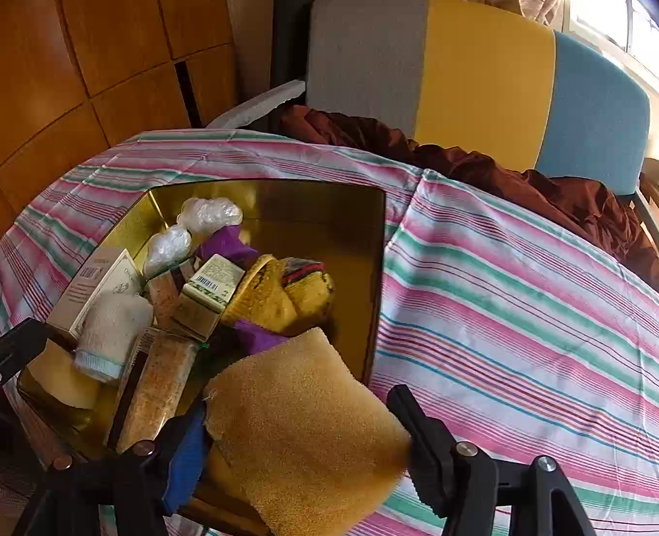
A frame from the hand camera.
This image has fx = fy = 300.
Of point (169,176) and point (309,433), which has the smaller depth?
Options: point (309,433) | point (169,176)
point (309,433)
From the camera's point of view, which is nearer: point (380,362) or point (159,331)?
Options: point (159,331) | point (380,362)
point (159,331)
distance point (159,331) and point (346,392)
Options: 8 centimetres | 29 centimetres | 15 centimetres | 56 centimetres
15 centimetres
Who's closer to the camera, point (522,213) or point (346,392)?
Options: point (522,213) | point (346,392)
point (346,392)
